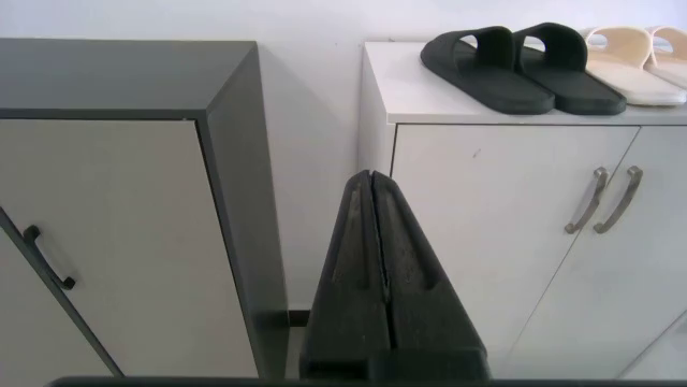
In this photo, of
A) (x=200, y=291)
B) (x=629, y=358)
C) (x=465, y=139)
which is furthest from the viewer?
(x=629, y=358)

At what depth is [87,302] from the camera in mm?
481

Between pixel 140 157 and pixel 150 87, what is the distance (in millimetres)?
73

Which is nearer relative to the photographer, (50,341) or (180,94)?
(180,94)

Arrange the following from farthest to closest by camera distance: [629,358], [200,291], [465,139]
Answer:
[629,358] → [200,291] → [465,139]

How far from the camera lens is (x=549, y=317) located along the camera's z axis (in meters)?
0.522

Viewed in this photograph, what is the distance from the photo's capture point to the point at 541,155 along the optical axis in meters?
0.345

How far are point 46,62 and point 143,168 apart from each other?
21.8 cm

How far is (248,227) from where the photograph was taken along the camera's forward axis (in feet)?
1.575

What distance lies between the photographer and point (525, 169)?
35.4 centimetres

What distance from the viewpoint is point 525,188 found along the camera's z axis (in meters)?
0.370

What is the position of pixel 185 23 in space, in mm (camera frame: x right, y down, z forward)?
(-224, -254, 513)

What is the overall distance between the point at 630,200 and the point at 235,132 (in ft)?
1.437

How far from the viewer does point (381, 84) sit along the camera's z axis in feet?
1.231

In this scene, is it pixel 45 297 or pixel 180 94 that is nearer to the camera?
pixel 180 94

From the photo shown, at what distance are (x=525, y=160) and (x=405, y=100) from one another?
0.442 ft

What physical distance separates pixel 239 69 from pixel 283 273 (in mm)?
522

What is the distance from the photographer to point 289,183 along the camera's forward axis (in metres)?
0.689

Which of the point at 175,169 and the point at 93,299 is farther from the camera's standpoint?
the point at 93,299

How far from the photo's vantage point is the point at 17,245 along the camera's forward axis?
41.4 centimetres

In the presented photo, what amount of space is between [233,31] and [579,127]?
1.526ft

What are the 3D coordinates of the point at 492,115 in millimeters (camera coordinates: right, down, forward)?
(139, -74, 318)

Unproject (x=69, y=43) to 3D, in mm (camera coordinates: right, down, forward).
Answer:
(-382, -218, 499)
